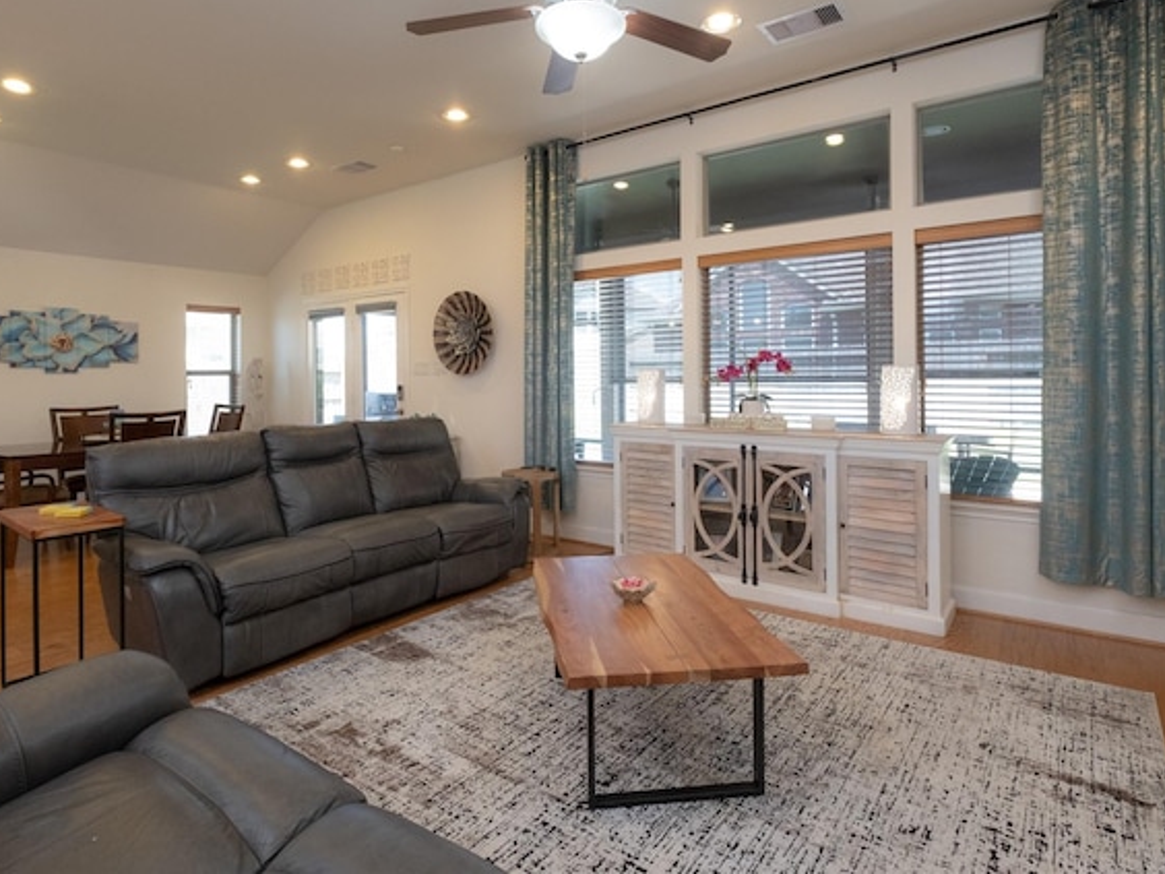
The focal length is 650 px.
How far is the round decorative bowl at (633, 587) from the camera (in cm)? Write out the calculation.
Edge pixels: (611, 585), (655, 585)
Physical size: about 16.0 cm
Size in the image = 655 - 611 = 44 px
Depth = focal length * physical size / size in the image = 650 * 16.0 / 44 = 236.4 cm
